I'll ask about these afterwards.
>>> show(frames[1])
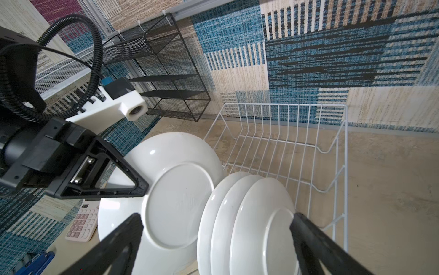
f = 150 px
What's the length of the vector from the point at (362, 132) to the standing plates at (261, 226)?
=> Close to 0.412 metres.
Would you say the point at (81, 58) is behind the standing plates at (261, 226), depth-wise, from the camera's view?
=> yes
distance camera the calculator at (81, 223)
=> Looks like 0.527 metres.
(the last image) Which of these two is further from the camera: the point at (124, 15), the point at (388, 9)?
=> The point at (124, 15) is more distant.
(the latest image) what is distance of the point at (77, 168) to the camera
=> Close to 0.155 metres.
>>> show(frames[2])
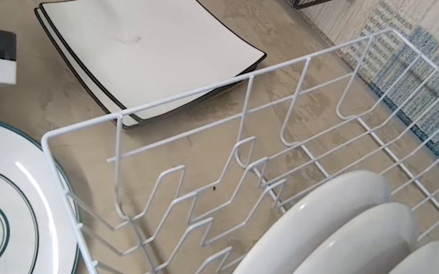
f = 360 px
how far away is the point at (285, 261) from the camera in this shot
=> It's about 0.203 metres away.
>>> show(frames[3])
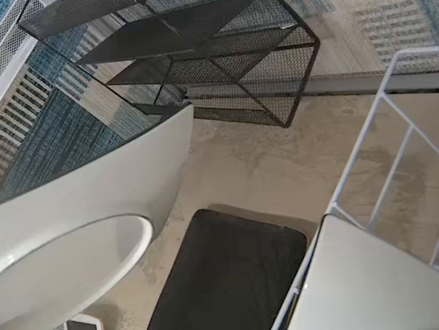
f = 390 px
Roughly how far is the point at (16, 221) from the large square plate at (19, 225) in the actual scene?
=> Looks like 0.004 metres.
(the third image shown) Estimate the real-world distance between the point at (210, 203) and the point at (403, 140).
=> ~0.275 metres
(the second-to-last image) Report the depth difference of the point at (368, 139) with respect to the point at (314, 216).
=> It's 0.315 metres farther away.
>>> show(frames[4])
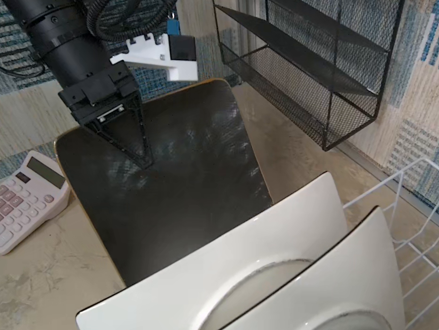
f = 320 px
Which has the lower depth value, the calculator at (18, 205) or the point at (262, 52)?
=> Should be the calculator at (18, 205).
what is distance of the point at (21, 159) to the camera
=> Around 0.715 metres.
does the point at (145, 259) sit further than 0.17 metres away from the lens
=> yes
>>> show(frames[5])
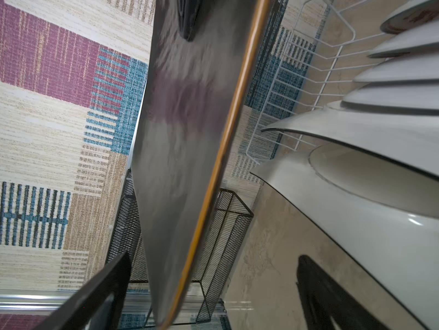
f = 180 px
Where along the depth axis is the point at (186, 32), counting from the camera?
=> 0.122 metres from the camera.
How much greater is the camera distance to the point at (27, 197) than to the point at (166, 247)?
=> The point at (27, 197) is 0.321 metres farther back.
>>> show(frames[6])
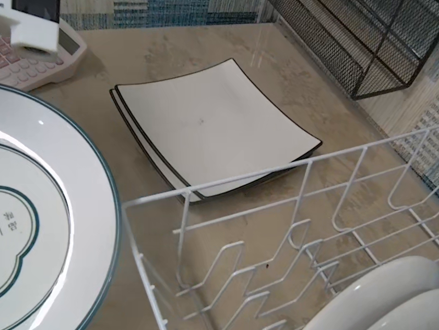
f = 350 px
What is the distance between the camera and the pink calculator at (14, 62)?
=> Depth: 0.534 metres.
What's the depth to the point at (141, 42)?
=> About 0.676 metres.
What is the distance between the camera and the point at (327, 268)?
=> I'd say 0.414 metres.
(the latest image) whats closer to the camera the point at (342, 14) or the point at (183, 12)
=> That would be the point at (342, 14).
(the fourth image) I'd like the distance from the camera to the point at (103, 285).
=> That's 0.462 metres.
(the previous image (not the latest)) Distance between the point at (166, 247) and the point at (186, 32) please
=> Approximately 0.127 metres.
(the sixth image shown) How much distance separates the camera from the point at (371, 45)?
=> Estimated at 0.650 metres.
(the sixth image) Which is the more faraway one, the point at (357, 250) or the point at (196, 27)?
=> That would be the point at (196, 27).
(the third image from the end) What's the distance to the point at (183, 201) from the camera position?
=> Its depth is about 0.400 metres.
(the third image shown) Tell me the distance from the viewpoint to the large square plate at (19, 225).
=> Its depth is about 0.183 metres.
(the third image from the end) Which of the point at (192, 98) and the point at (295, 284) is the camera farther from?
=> Looks like the point at (192, 98).
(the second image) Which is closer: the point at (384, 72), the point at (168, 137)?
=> The point at (168, 137) is closer.
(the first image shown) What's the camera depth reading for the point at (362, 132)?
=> The depth is 0.425 metres.
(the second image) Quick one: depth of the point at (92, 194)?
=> Maybe 0.370 metres.
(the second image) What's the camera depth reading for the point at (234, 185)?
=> It's roughly 0.423 metres from the lens.
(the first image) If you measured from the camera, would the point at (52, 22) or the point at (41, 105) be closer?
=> Should be the point at (41, 105).
